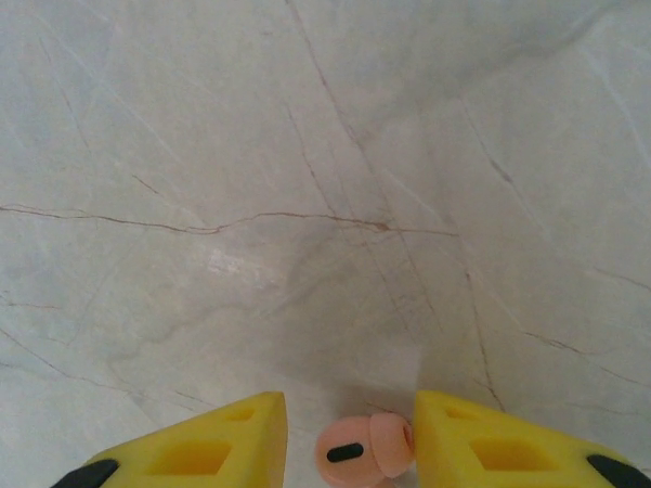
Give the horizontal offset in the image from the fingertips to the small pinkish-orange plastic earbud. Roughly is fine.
Roughly 3 millimetres to the right for the small pinkish-orange plastic earbud.
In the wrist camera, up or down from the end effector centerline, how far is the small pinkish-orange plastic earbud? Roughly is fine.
Approximately 10 millimetres down.
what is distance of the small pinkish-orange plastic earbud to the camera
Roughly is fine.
96 millimetres.
